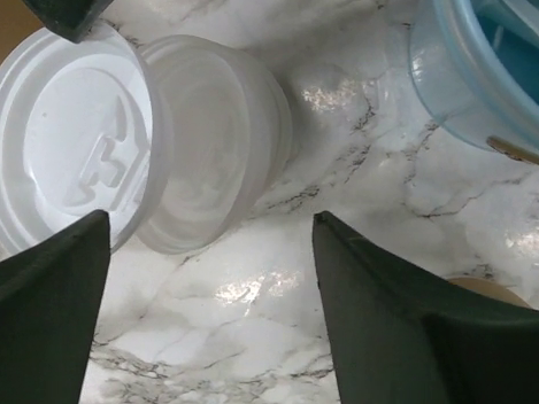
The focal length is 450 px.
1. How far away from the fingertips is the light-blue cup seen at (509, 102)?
The distance from the fingertips to the light-blue cup seen at (509, 102) is 9.3cm.
